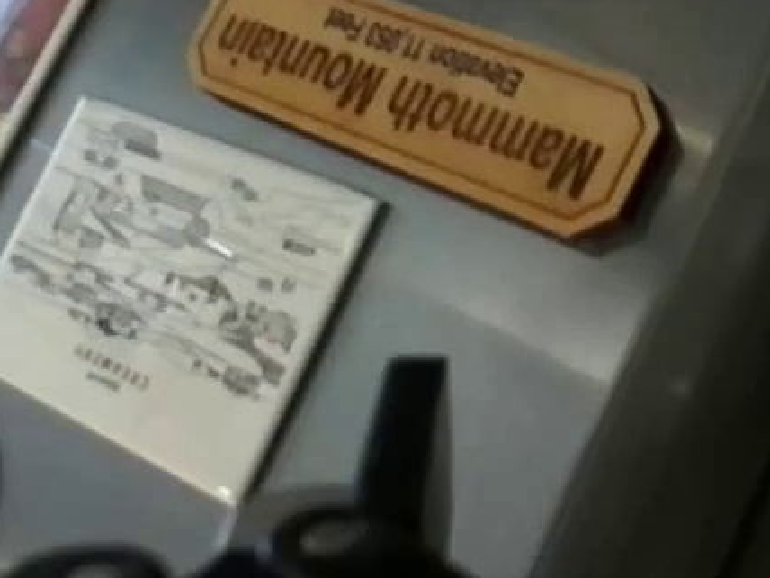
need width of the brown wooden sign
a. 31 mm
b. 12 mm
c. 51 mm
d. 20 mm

a

